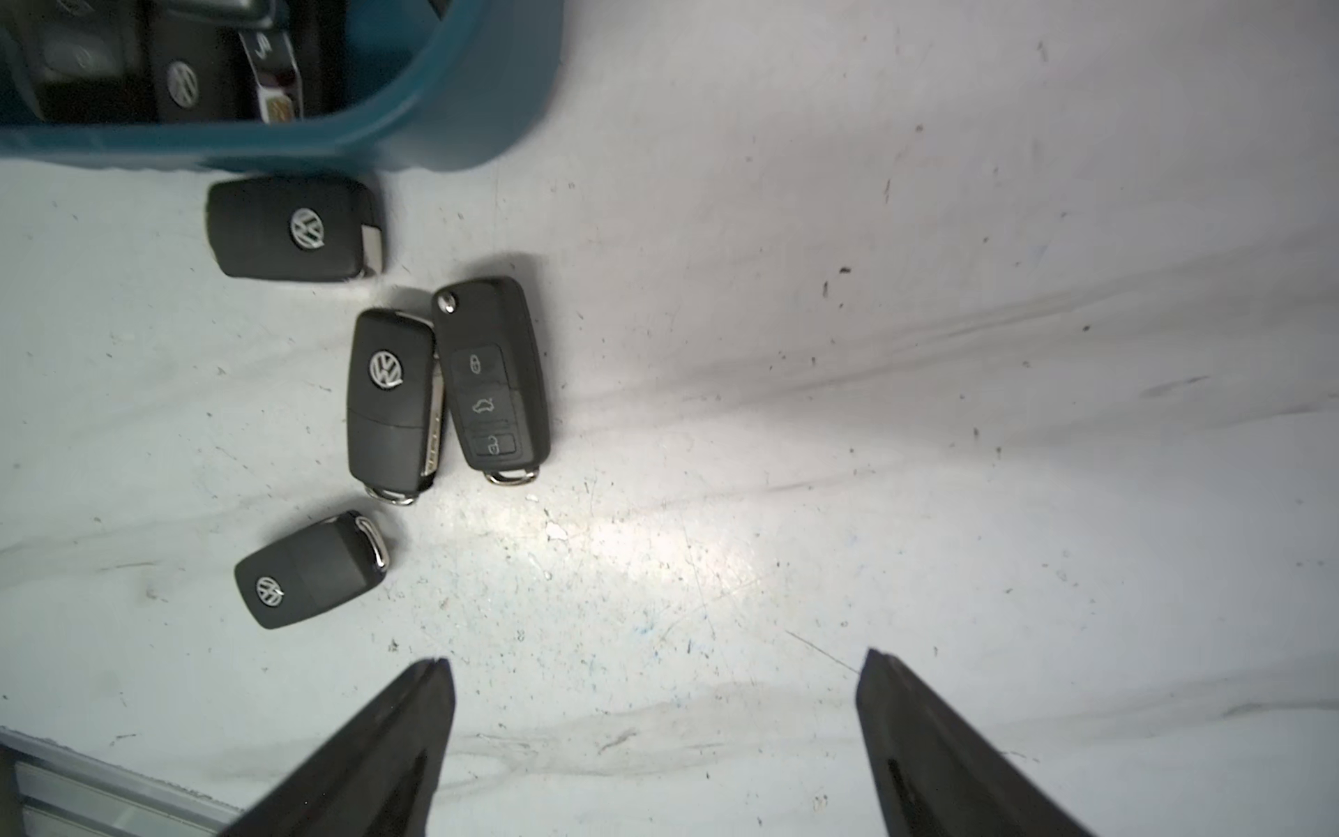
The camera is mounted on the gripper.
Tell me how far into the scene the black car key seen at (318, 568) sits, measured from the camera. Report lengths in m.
0.189 m.
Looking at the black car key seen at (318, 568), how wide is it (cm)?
3.2 cm.
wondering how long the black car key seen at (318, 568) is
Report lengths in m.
0.065 m.
